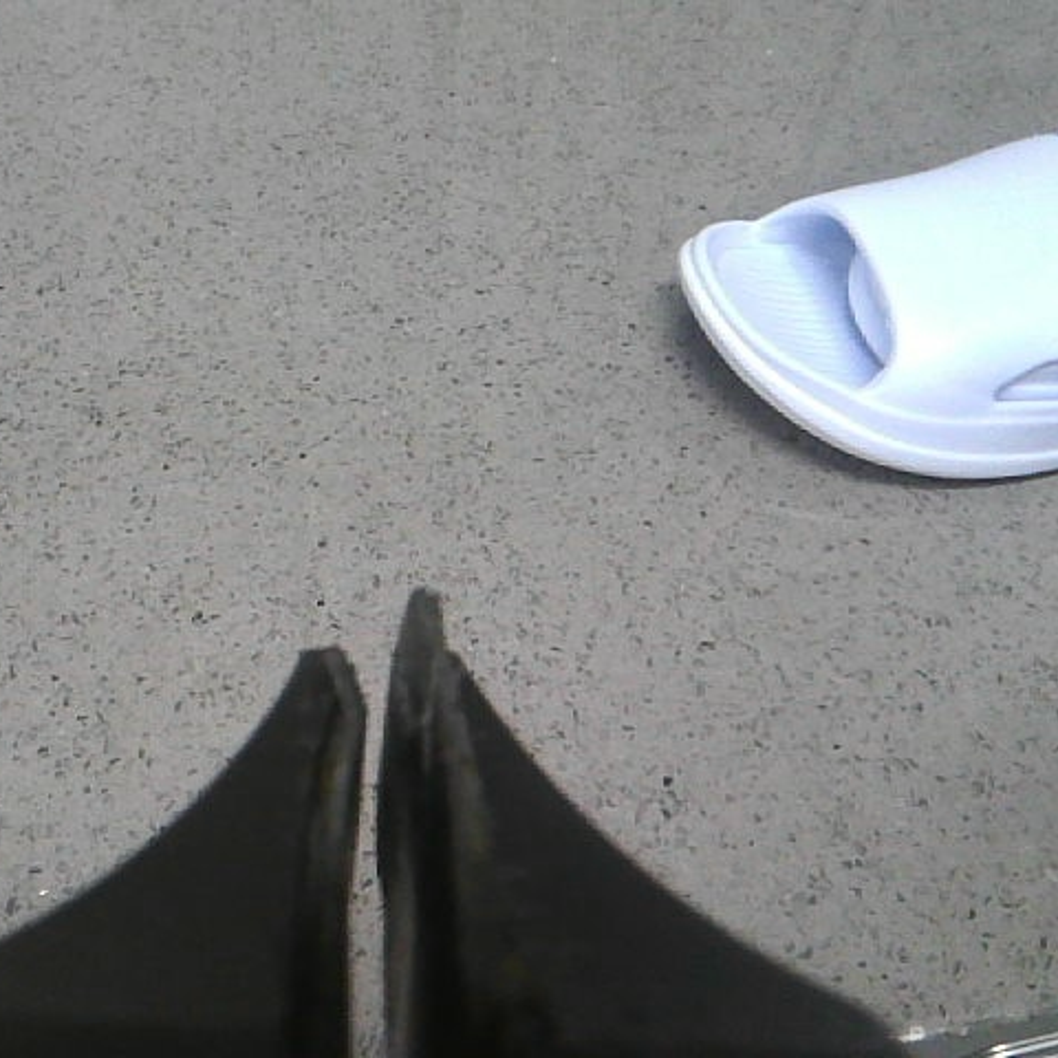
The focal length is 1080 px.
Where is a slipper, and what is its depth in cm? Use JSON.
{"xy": [911, 314], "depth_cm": 31.0}
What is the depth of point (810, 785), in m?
0.27
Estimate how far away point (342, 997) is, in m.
0.09
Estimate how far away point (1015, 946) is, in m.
0.24
